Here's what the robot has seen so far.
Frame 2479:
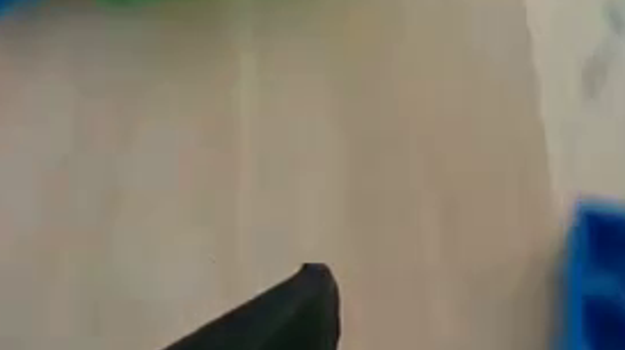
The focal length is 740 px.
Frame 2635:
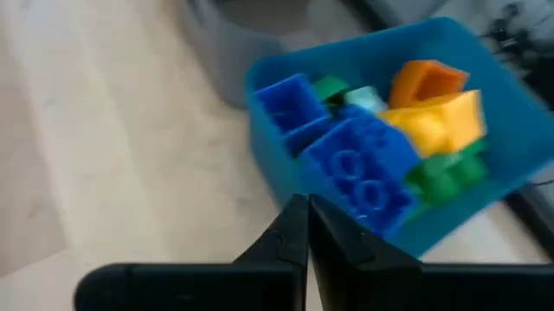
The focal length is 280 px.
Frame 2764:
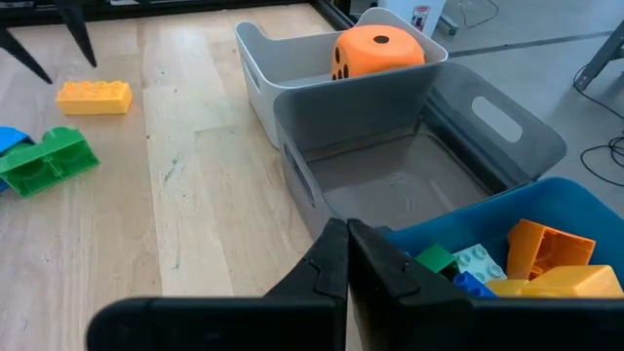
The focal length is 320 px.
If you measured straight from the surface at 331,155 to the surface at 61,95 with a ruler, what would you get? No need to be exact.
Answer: 29cm
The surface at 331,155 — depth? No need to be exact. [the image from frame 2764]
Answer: 32cm
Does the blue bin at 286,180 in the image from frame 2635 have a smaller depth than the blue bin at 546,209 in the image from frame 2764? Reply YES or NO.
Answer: YES
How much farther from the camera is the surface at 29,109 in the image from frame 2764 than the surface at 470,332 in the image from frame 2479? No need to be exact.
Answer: 20cm
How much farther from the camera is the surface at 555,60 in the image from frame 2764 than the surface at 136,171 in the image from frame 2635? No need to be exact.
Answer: 215cm
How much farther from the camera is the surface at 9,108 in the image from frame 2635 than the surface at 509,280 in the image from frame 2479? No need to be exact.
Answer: 3cm
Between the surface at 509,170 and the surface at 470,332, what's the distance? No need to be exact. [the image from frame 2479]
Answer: 4cm
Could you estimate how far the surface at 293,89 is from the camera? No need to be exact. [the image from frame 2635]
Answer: 16cm
